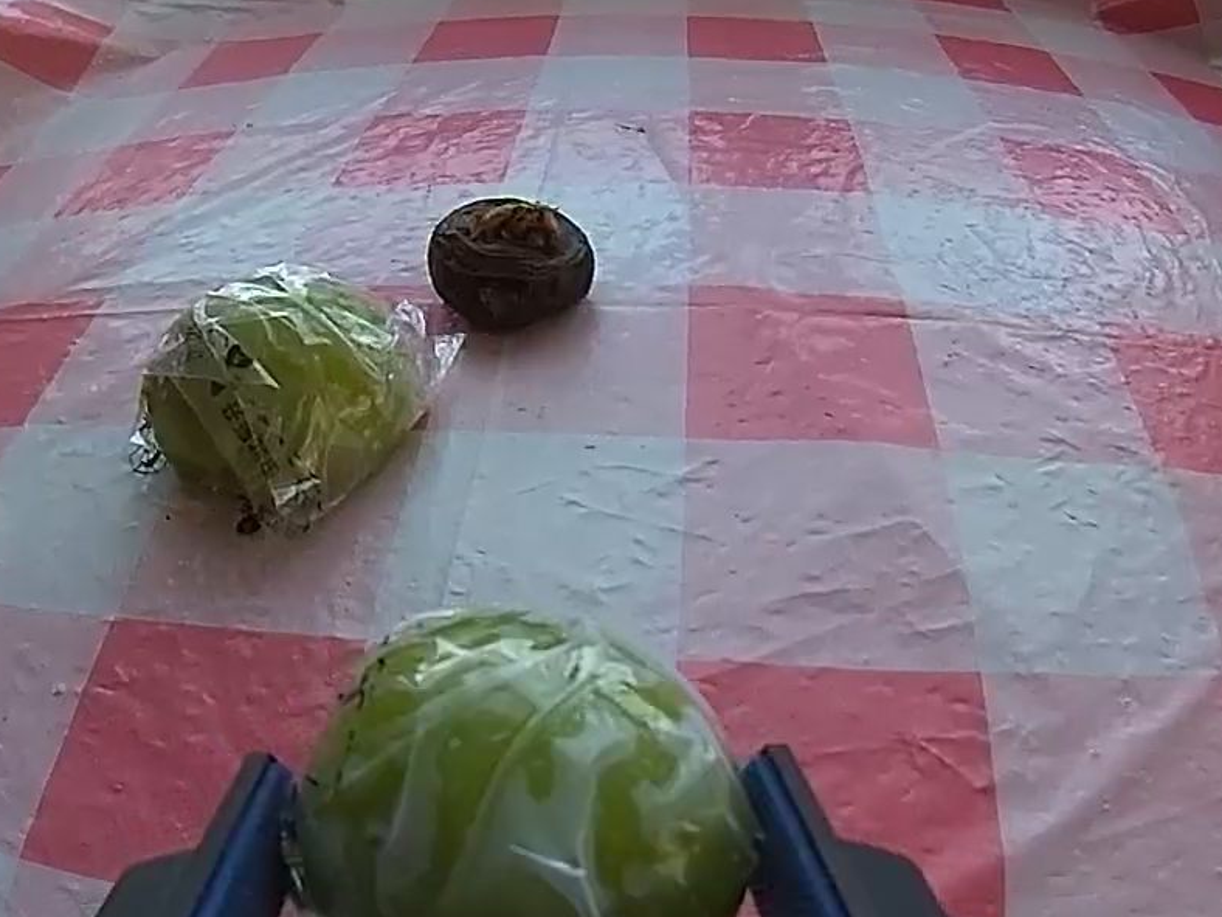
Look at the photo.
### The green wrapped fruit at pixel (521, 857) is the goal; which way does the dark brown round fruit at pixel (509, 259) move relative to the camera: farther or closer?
closer

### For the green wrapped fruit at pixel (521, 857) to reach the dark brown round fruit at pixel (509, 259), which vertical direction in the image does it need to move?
up

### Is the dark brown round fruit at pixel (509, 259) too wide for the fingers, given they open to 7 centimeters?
no

